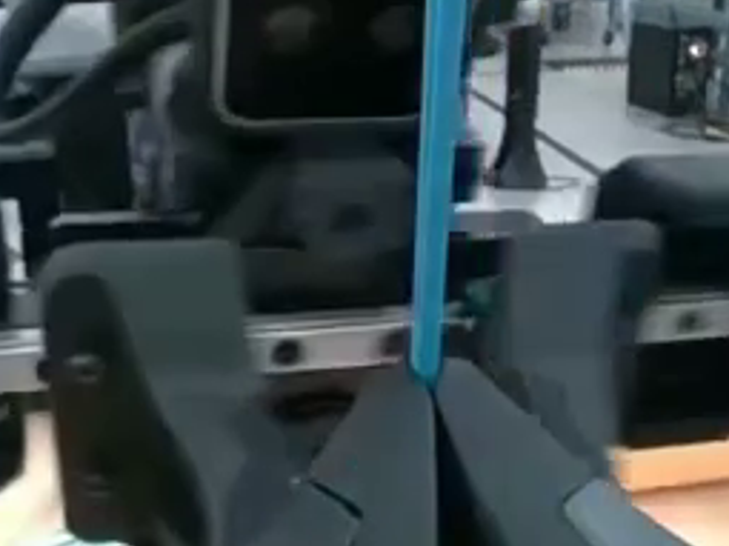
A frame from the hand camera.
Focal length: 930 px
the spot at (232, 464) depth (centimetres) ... 12.8
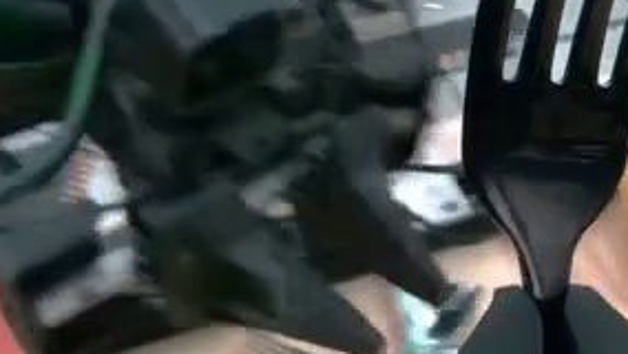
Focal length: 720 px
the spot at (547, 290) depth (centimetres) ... 9.7
